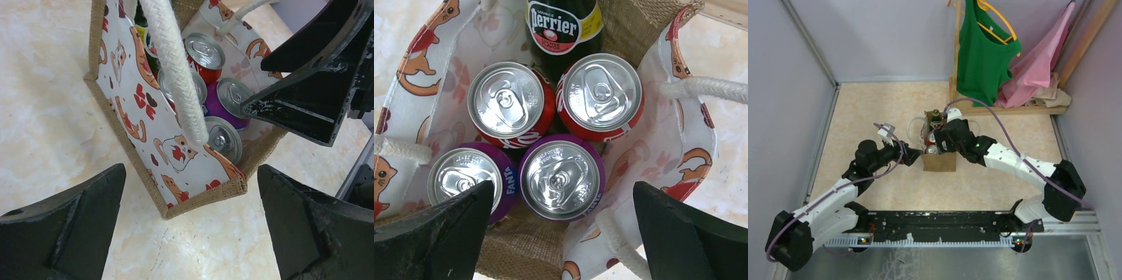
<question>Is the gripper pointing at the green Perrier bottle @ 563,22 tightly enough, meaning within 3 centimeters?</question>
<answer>no</answer>
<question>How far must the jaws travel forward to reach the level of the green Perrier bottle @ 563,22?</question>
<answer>8.8 centimeters</answer>
